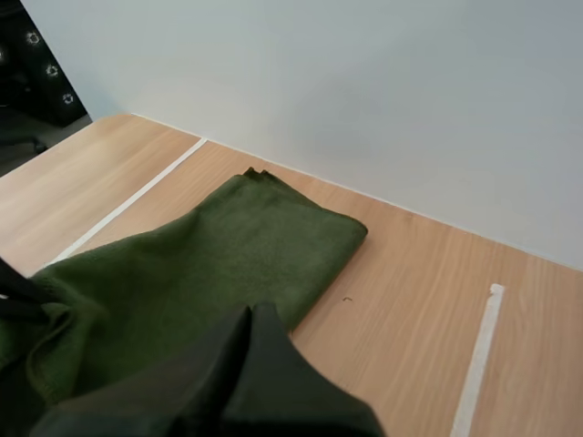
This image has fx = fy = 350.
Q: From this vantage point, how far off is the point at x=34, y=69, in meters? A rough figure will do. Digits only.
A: 1.72
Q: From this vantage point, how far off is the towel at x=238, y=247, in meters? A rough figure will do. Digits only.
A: 0.40
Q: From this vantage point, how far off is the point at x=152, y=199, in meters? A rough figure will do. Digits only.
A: 0.47
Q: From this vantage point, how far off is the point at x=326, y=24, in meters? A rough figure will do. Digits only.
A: 0.33
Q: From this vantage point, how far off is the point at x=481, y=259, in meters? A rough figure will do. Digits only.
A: 0.38
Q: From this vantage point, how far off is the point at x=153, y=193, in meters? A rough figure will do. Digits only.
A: 0.48
